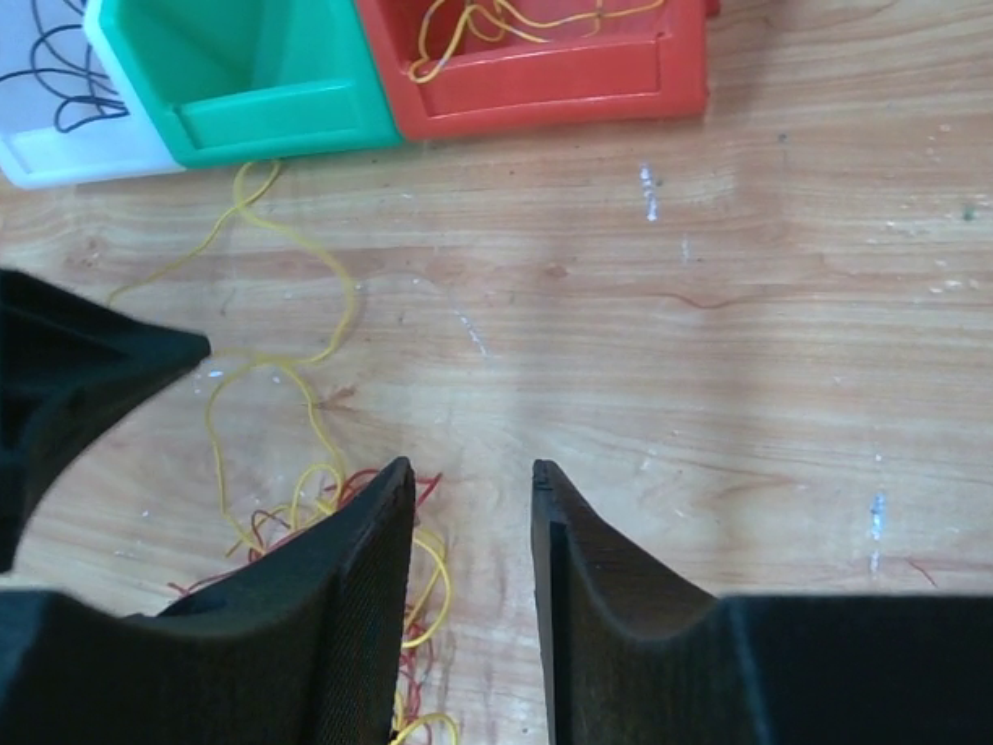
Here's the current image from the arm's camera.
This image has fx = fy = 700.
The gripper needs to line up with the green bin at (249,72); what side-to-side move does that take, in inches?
About 4.9 inches to the left.

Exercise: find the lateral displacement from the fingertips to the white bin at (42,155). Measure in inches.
I'd say 9.1 inches to the left.

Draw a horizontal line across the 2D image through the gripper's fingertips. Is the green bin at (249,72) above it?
Yes.

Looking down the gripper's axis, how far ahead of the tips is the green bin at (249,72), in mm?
267 millimeters forward.

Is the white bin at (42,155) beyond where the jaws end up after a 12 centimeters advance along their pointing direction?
Yes

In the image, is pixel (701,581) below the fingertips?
Yes.

